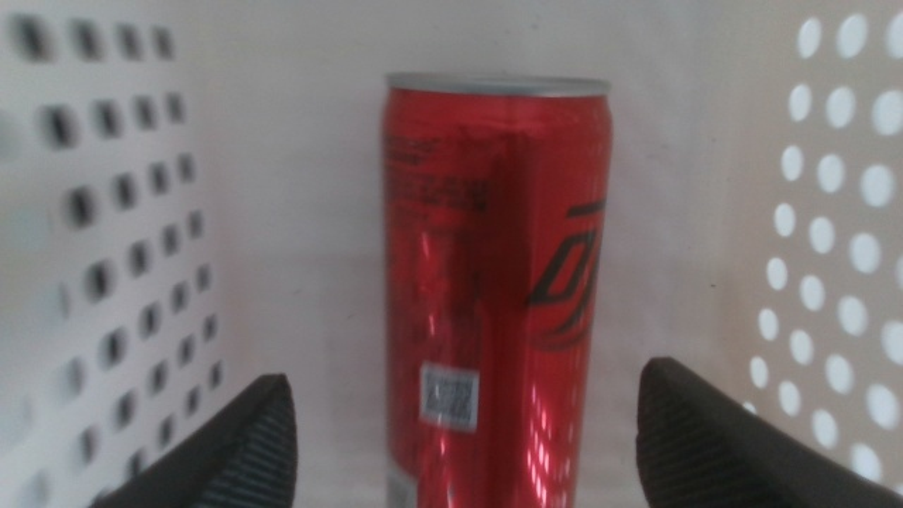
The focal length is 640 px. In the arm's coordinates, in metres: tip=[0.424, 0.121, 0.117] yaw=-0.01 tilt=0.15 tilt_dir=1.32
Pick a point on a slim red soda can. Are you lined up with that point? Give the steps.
Slim red soda can: pixel (493, 282)
Where the gripper would land: (461, 343)
Gap right in the image ~ 0.008 m
Gap up in the image ~ 0.015 m
Image right, in the arm's axes = (cos(yaw), sin(yaw)) = (cos(-0.01), sin(-0.01)) = (1.000, -0.010)
Image up, in the arm's axes = (-sin(yaw), cos(yaw)) = (0.010, 1.000)
Move = gap right * image right + gap up * image up = 0.008 * (1.000, -0.010) + 0.015 * (0.010, 1.000) = (0.008, 0.015) m
New position = tip + move = (0.424, 0.121) + (0.008, 0.015) = (0.432, 0.136) m
Distance to move = sqrt(0.008**2 + 0.015**2) = 0.017 m
Lined up (within 0.02 m)? 0.017 < 0.02, so yes
